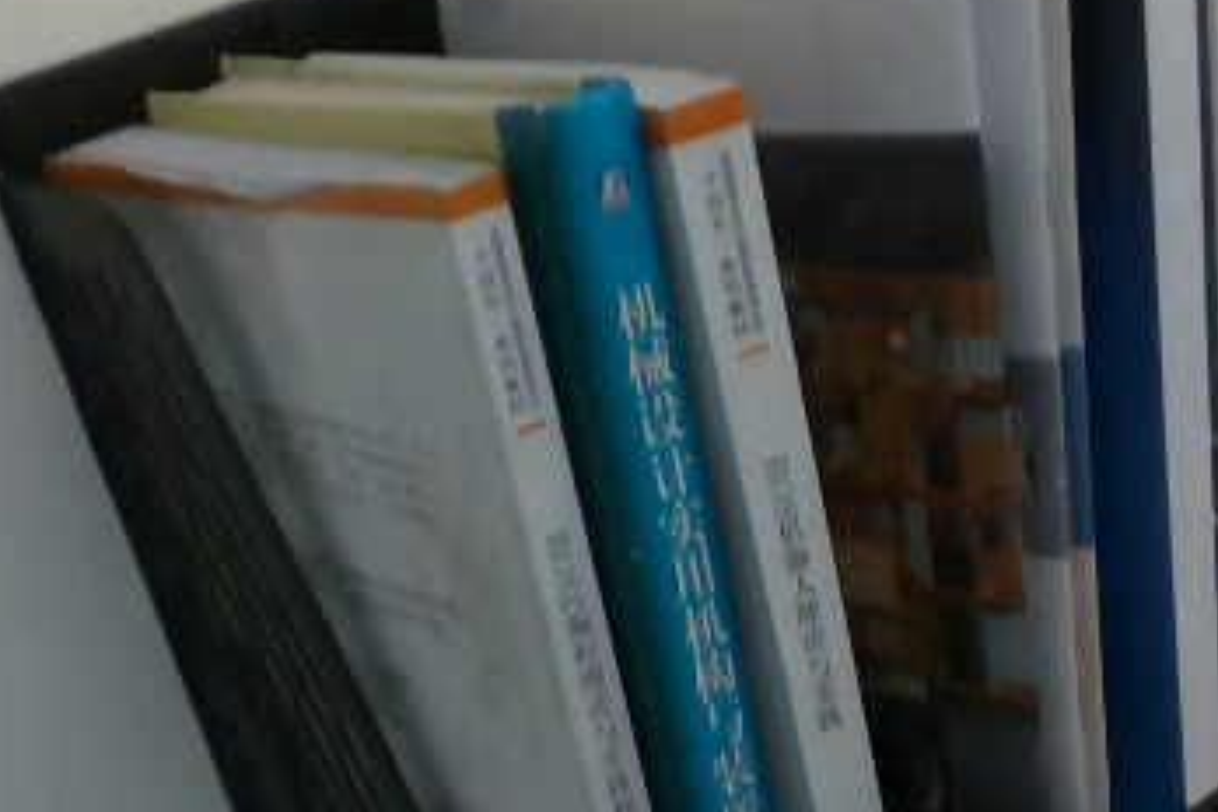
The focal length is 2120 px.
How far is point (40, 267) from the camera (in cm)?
55.2
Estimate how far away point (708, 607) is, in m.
0.433
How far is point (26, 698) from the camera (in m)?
0.596
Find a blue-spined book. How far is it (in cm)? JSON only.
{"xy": [579, 173], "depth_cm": 39.2}
